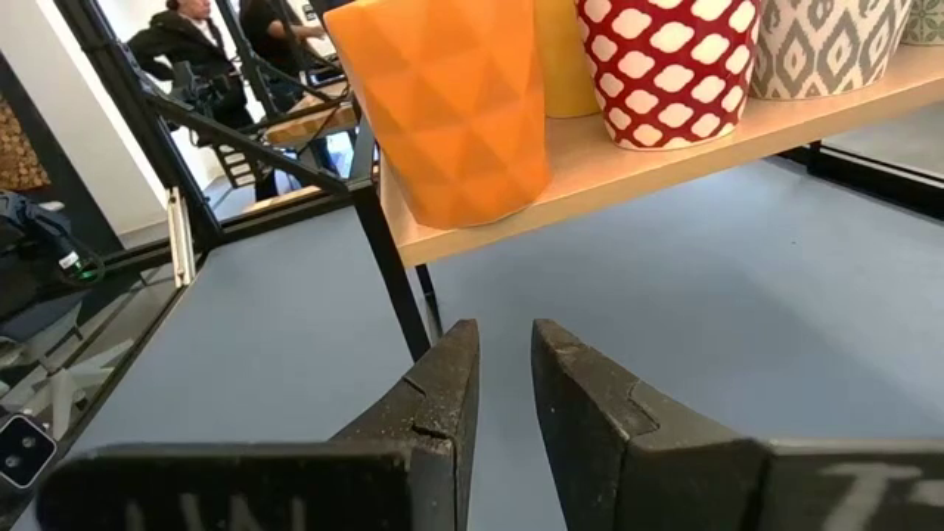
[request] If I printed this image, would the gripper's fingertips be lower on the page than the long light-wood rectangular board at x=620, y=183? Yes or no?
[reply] yes
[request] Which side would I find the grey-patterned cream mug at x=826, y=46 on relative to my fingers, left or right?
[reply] right
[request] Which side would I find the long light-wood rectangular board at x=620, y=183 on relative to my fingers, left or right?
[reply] right
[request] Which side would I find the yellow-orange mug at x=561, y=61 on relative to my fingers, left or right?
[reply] right
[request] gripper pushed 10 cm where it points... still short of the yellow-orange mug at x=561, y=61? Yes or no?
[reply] yes
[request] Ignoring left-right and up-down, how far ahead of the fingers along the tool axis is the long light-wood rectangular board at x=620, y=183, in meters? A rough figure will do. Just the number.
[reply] 0.12
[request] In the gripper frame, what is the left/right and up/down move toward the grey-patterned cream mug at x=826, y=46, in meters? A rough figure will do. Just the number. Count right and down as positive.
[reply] (0.16, -0.07)
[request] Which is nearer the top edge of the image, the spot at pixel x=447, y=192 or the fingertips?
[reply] the spot at pixel x=447, y=192
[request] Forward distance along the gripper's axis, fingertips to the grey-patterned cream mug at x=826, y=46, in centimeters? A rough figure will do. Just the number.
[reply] 15
